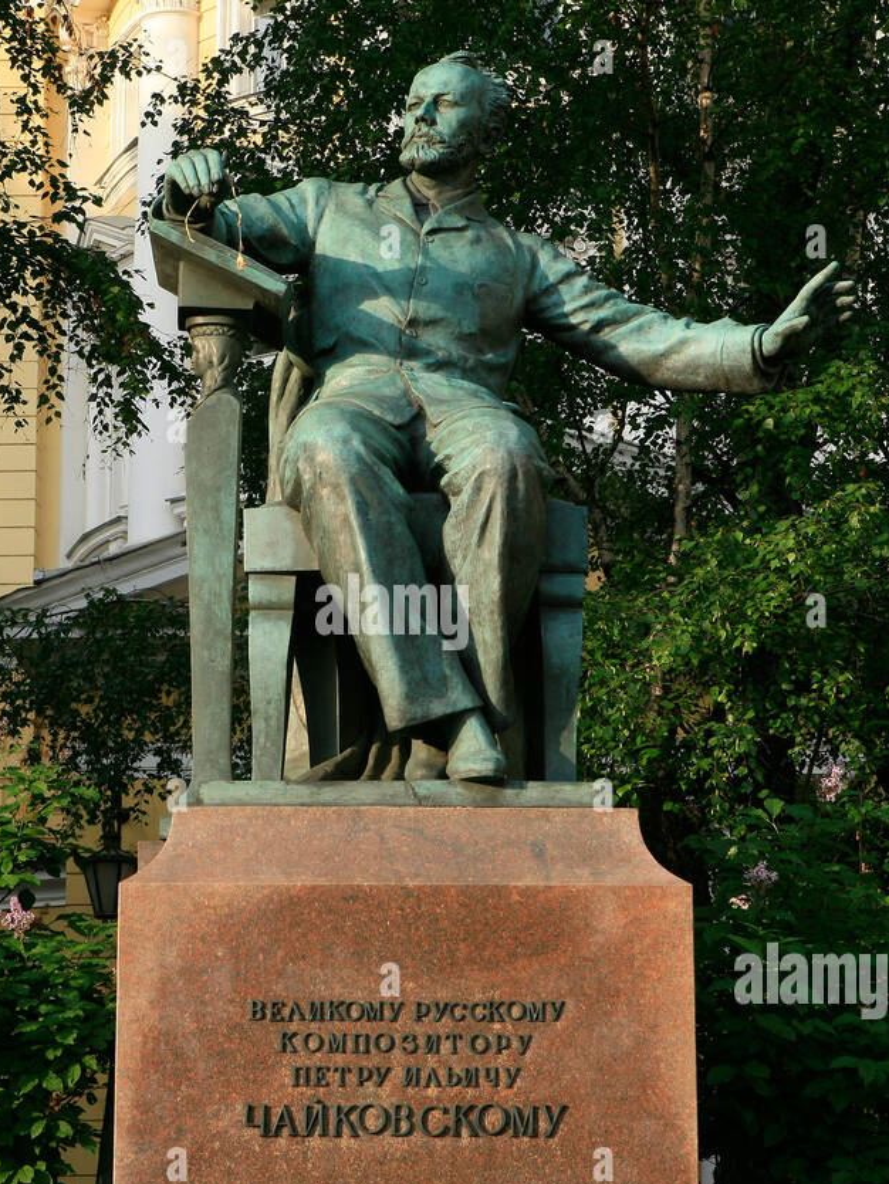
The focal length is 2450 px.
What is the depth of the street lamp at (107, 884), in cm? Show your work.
Edges: (106, 848), (106, 920)
Real span ≈ 34.6 cm
Span in pixels = 920 - 848 = 72 px
Depth = focal length · real span / span in pixels = 2450 · 34.6 / 72 = 1177.4 cm
